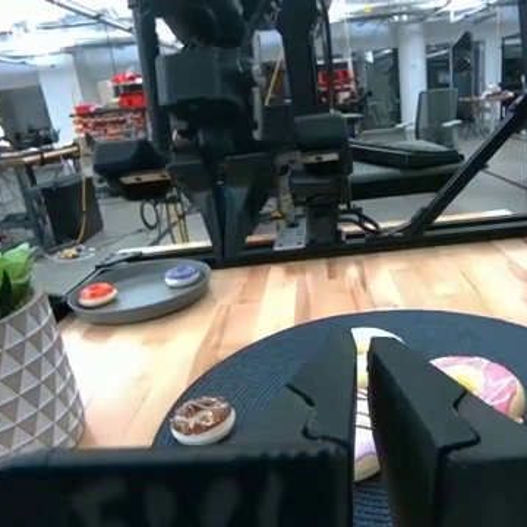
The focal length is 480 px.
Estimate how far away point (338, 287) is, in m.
0.649
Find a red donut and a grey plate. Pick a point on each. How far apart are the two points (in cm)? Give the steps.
Red donut: at (95, 292), depth ≈ 65.8 cm
Grey plate: at (138, 292), depth ≈ 68.1 cm
Difference across the image ≈ 5.1 cm
Depth difference = 68.1 − 65.8 = 2.3 cm
Distance = √(difference across the image² + depth difference²) = √(5.1² + 2.3²) = 5.6 cm
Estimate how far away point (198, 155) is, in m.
0.328
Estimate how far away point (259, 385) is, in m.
0.445
